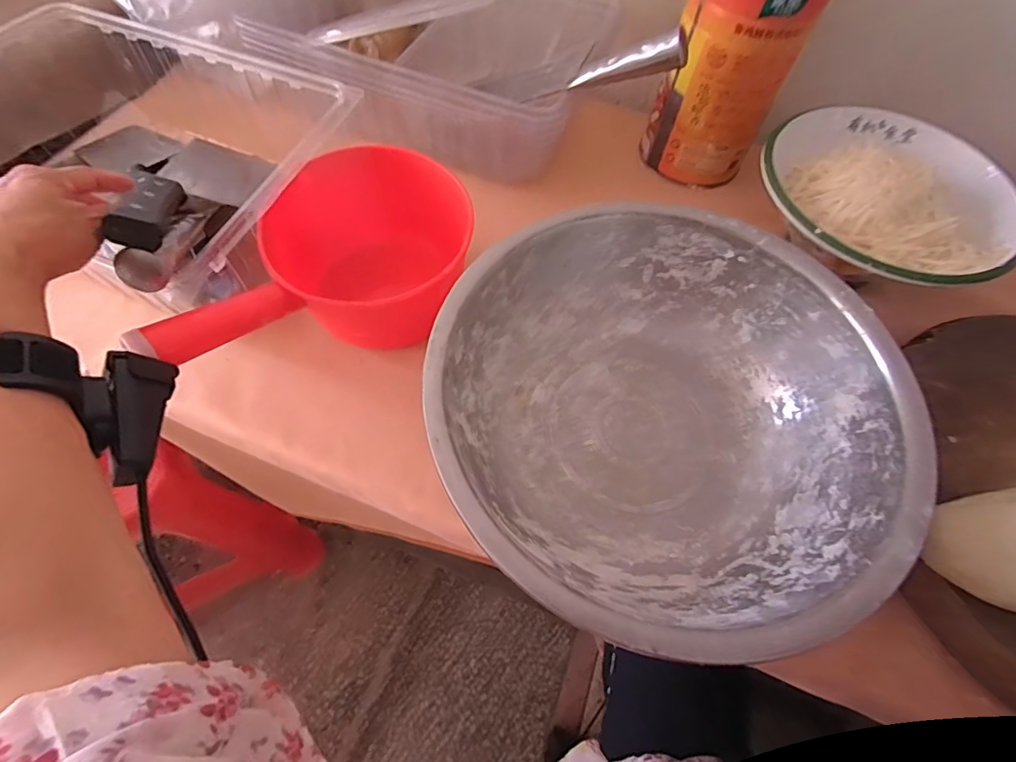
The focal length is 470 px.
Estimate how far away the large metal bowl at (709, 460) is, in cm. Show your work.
Endpoints: (426, 440), (935, 440)
Physical span ≈ 40.6 cm
Span in pixels = 935 − 426 = 509 px
Depth = focal length × physical span / span in pixels = 470 × 40.6 / 509 = 37.5 cm
